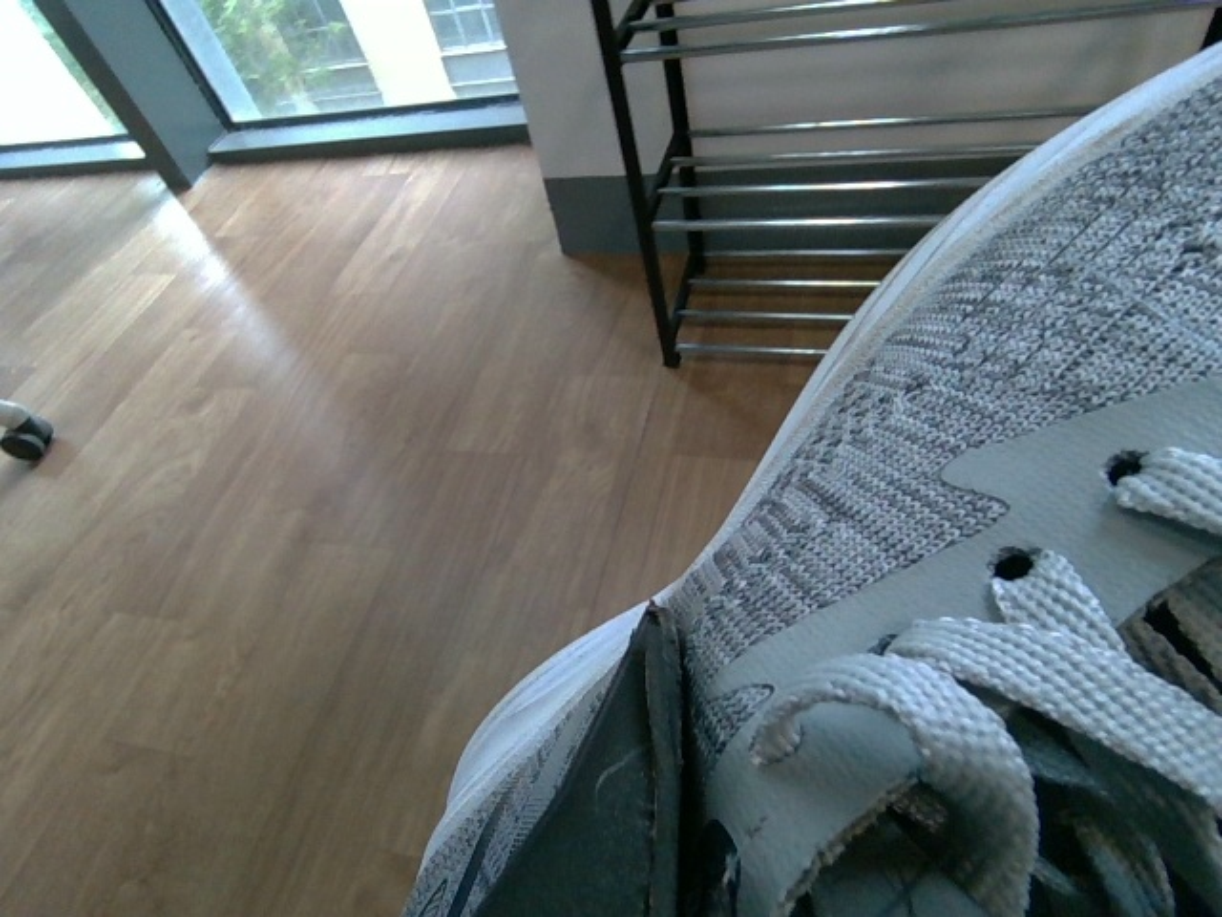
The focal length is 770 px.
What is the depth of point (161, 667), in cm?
72.8
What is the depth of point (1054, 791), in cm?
6.6
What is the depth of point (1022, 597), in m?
0.067
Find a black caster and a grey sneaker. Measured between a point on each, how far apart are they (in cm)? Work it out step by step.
Black caster: pixel (27, 440), depth ≈ 99.9 cm
Grey sneaker: pixel (948, 616), depth ≈ 7.0 cm
Difference across the image ≈ 80.6 cm
Depth difference = 99.9 − 7.0 = 92.9 cm
Distance = √(difference across the image² + depth difference²) = √(80.6² + 92.9²) = 123.0 cm
